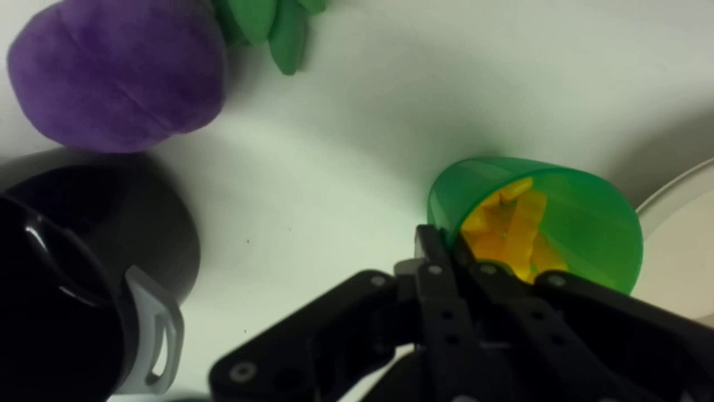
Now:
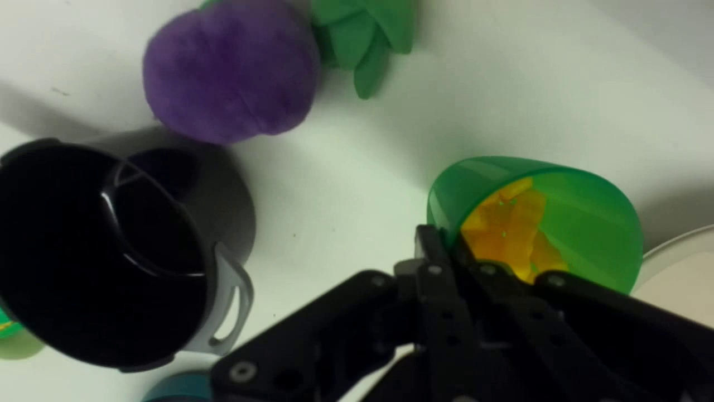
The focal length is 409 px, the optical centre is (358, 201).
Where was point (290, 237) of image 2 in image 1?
[244, 243]
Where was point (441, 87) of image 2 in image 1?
[378, 49]
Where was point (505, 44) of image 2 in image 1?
out of view
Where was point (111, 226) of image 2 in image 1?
[43, 259]
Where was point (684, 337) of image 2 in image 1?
on the gripper
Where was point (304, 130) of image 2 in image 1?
[233, 121]
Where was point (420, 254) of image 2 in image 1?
on the gripper
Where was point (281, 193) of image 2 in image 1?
[224, 196]
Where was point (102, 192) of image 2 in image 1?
[27, 226]
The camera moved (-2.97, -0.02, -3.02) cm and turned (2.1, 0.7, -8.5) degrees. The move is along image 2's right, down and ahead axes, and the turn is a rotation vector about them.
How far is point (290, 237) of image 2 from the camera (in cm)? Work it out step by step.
Same point in image 1: (244, 243)
Lens distortion: small
Without the rotation = (244, 243) rotated by (-2.1, -0.7, 8.5) degrees = (232, 240)
Shift in x = 232 − 290 = -58 px
Pixels from centre = 232 − 358 = -126 px
Depth = (focal length × move right − pixels from centre × move ahead) / shift = (409 × (-2.97) − (-126) × (-3.02)) / (-58) = (-1214.73 − 380.52) / (-58) = -1595.25 / (-58) = 27.5 cm
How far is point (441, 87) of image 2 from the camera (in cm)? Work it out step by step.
Same point in image 1: (378, 49)
Lens distortion: small
Without the rotation = (378, 49) rotated by (-2.1, -0.7, 8.5) degrees = (394, 70)
Shift in x = 394 − 441 = -47 px
Pixels from centre = 394 − 358 = 36 px
Depth = (focal length × move right − pixels from centre × move ahead) / shift = (409 × (-2.97) − 36 × (-3.02)) / (-47) = (-1214.73 − (-108.72)) / (-47) = -1106.01 / (-47) = 23.5 cm
